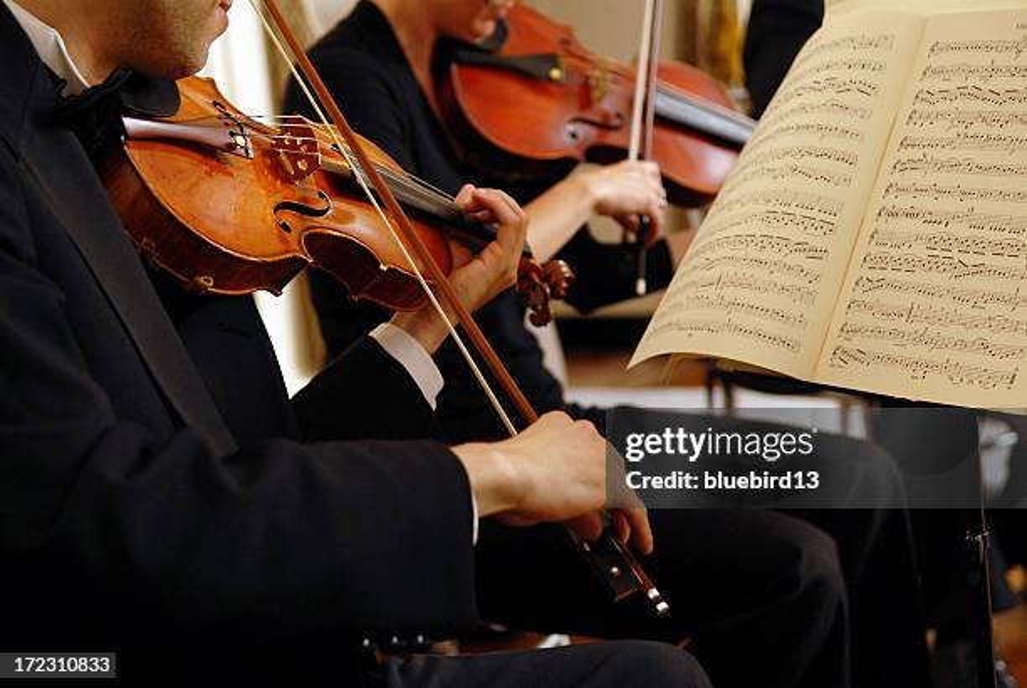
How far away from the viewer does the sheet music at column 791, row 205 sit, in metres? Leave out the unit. 1.722
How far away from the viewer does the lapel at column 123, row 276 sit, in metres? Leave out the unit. 1.533
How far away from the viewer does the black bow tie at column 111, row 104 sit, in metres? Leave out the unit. 1.621
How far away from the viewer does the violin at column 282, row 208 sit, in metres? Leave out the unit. 1.827
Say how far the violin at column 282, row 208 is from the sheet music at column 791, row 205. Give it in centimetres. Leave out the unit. 44.0
